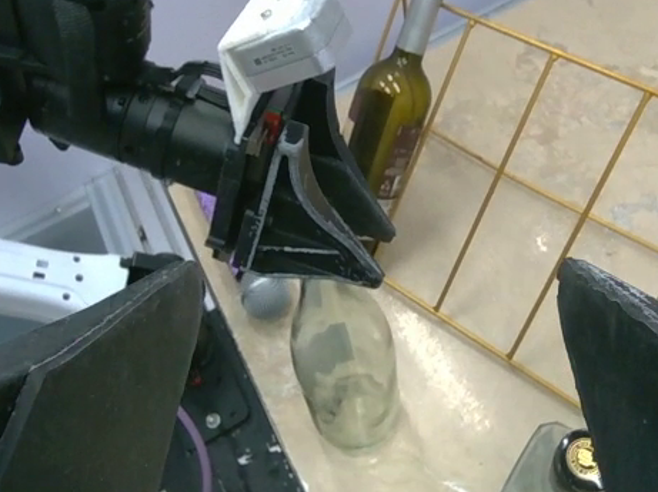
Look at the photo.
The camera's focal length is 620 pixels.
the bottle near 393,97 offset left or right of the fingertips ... right by 14 mm
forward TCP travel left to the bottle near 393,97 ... 379 mm
